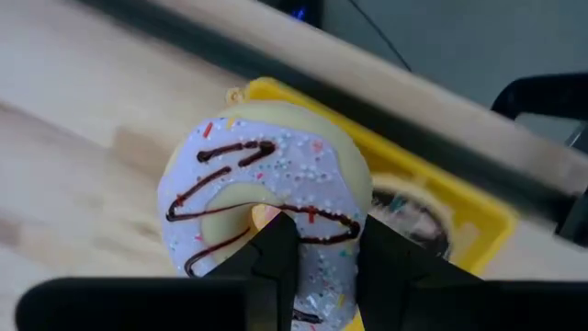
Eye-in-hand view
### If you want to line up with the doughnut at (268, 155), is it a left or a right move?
left

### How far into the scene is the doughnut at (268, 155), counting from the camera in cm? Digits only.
8.5

